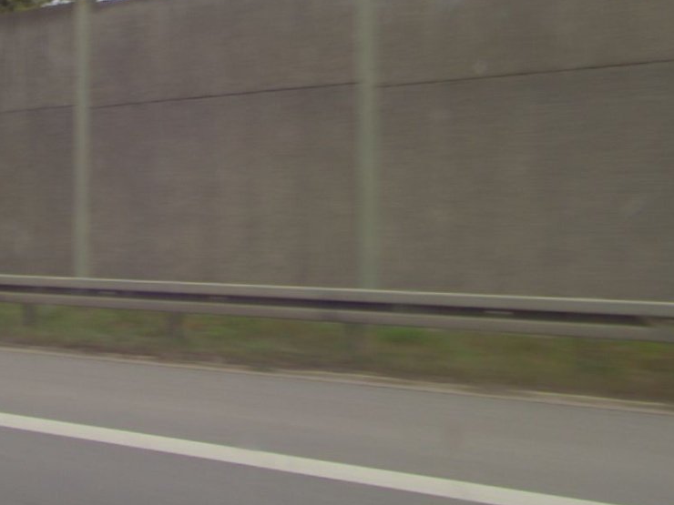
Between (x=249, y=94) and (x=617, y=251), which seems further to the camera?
(x=249, y=94)

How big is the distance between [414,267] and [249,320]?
1.91 m

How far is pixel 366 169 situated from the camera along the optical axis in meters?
10.4

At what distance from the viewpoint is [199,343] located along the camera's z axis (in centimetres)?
923

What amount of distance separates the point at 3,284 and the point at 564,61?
650 centimetres

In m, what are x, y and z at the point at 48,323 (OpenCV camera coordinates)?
(-3.40, 0.83, 10.24)

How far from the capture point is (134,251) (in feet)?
37.7

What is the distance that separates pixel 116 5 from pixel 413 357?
6.10 metres

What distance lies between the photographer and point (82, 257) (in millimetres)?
11718

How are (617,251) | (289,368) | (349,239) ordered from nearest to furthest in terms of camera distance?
1. (289,368)
2. (617,251)
3. (349,239)

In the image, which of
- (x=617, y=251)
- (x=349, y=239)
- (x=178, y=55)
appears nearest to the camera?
(x=617, y=251)

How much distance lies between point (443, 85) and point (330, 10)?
159 centimetres

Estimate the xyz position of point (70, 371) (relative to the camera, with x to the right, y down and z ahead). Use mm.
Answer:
(-2443, 1075, 8006)

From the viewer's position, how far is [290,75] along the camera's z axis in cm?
1074

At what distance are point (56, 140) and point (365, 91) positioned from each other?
4.41m

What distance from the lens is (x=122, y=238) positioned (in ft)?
37.9

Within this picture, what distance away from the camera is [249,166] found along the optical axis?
10.9 meters

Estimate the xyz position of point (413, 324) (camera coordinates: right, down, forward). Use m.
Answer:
(0.63, 0.60, 8.25)

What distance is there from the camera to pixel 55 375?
7820 mm

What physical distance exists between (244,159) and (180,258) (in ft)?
4.86

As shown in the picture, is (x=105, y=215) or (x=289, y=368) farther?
(x=105, y=215)

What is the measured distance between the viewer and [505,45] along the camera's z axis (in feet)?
32.6

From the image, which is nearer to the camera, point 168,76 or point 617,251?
point 617,251
